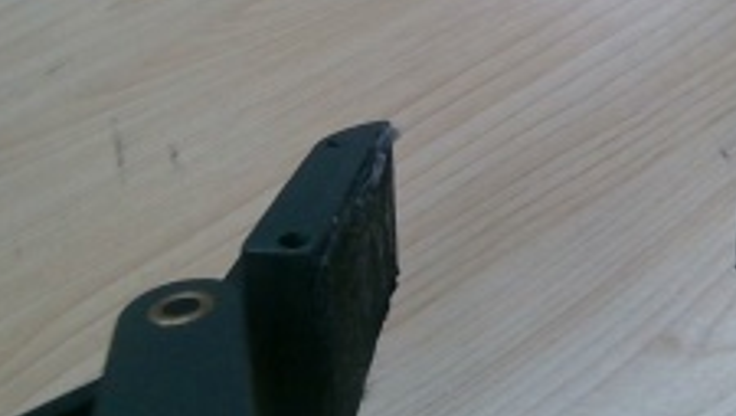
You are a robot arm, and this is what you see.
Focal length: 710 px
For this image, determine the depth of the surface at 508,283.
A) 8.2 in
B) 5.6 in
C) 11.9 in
A
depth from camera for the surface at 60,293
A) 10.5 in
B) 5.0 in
A
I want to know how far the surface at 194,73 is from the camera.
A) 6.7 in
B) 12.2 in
B
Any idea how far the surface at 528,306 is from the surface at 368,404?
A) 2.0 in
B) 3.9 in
A
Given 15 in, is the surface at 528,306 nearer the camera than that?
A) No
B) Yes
B
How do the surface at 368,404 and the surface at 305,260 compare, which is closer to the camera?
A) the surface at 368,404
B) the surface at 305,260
B
